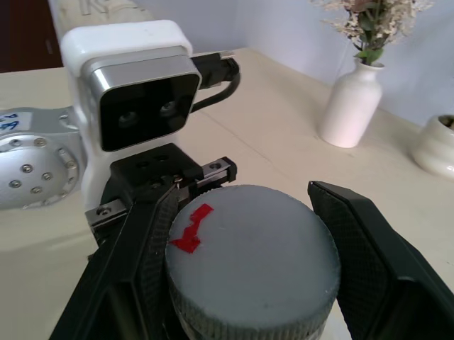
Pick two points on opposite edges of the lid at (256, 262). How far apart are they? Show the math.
Real span ≈ 4.6 cm
Edges: (166, 262), (340, 262)
Span in the image = 340 - 166 = 174 px
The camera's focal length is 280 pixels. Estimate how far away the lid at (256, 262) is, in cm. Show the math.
Depth = focal length × real span / span in the image = 280 × 4.6 / 174 = 7.4 cm
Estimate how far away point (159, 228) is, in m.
0.077
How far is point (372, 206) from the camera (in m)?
0.075
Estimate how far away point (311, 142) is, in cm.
49.9
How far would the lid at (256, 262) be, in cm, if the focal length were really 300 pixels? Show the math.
Depth = focal length × real span / span in the image = 300 × 4.6 / 174 = 7.9 cm
